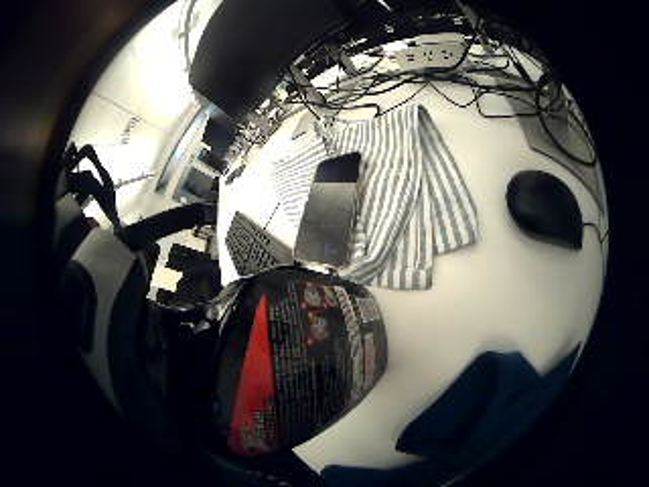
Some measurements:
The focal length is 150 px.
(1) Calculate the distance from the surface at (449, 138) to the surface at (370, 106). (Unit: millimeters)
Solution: 203 mm.
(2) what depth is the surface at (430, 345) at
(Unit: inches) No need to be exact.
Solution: 4 in.
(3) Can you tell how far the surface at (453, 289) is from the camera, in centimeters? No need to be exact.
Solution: 10 cm.
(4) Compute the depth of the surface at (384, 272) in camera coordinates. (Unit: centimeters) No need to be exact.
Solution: 14 cm.
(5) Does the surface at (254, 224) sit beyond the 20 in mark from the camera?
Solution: Nope.
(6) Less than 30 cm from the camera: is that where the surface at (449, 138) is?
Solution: Yep.
